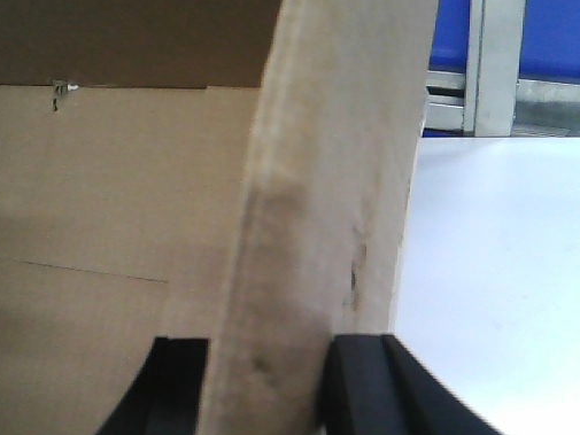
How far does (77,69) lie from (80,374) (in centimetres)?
19.4

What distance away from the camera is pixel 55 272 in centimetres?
37.1

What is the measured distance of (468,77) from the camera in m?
0.733

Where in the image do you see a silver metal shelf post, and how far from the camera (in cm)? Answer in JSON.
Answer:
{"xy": [497, 43], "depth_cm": 69.7}

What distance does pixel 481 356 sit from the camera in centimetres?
52.2

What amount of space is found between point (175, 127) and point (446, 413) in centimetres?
32.0

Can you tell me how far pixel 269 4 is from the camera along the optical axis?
270mm

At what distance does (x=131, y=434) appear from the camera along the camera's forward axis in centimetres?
8.1

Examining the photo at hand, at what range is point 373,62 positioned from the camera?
0.394ft

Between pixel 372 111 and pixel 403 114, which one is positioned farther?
pixel 403 114

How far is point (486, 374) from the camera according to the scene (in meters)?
0.508

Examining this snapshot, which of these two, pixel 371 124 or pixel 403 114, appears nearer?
pixel 371 124

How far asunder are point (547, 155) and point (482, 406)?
0.375 meters

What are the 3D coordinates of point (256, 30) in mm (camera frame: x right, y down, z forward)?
(-17, -96, 293)

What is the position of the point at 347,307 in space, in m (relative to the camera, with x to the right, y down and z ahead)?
(0.012, 0.019, 0.121)

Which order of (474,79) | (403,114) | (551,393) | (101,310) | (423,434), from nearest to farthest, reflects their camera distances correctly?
(423,434), (403,114), (101,310), (551,393), (474,79)

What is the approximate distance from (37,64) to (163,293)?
17.0 centimetres

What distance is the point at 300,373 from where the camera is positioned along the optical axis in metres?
0.088

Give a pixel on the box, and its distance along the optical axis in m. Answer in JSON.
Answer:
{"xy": [331, 169], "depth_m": 0.094}
